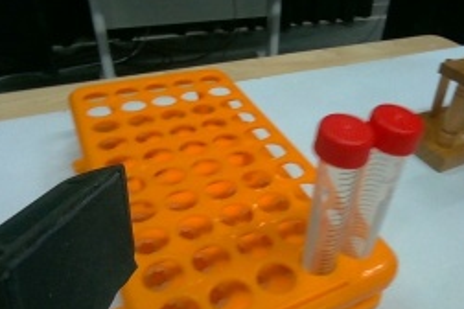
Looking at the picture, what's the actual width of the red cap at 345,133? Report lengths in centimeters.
That'd be about 1.9 centimeters.
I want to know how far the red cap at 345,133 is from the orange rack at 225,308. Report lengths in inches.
Around 3.7 inches.
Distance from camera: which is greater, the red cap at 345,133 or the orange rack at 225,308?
The orange rack is further away.
